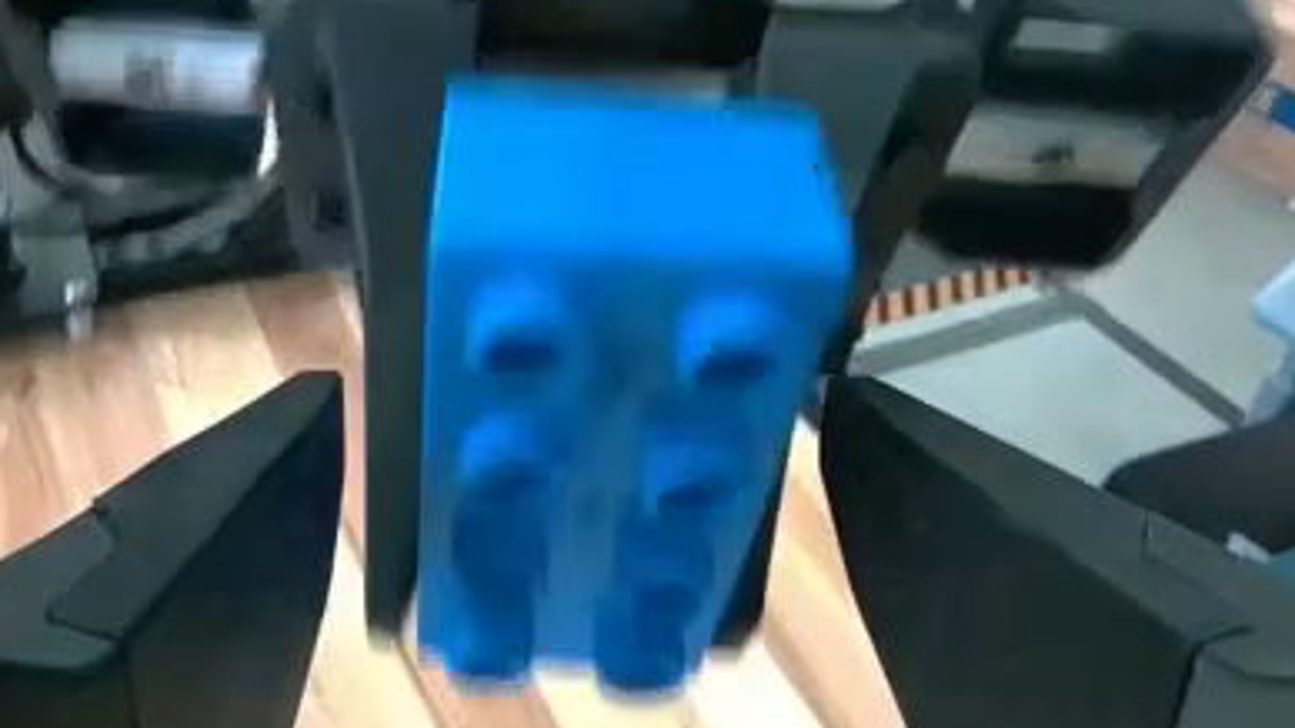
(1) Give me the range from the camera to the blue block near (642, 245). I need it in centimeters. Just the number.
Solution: 8
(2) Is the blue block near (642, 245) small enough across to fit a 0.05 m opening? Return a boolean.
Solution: true
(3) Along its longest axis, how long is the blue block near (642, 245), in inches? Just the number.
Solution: 2
